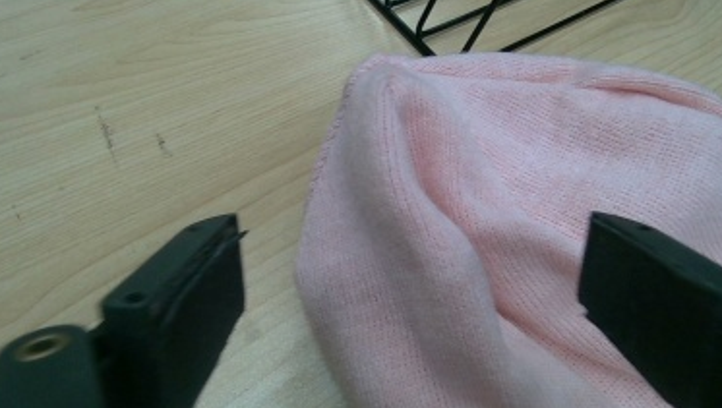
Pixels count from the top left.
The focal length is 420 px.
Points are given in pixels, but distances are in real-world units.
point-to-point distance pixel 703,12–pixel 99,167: 13.0in
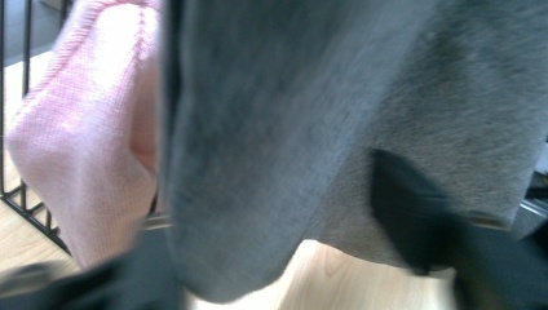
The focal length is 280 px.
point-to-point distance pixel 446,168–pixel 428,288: 8.7in
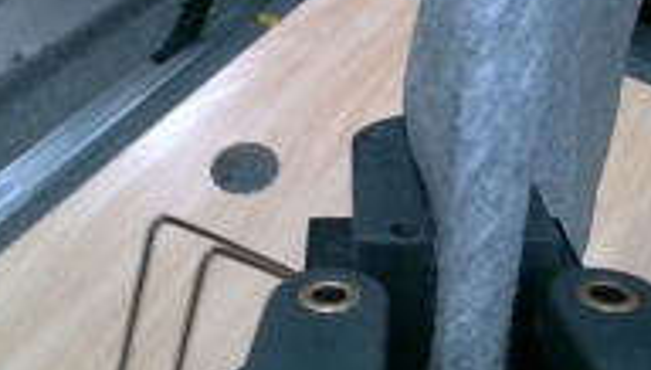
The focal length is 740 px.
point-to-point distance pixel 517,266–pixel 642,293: 0.5in
